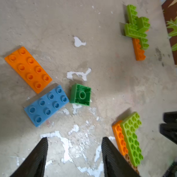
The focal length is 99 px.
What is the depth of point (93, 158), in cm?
19.2
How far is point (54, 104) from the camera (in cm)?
15.5
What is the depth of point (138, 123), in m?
0.241
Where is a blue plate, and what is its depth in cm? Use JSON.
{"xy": [46, 105], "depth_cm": 15.2}
